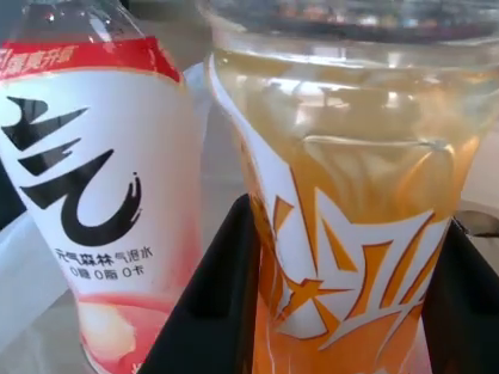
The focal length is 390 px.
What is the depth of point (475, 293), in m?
0.086
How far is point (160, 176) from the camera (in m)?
0.127
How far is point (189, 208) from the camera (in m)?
0.142
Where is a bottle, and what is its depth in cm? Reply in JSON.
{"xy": [94, 130], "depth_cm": 11.2}
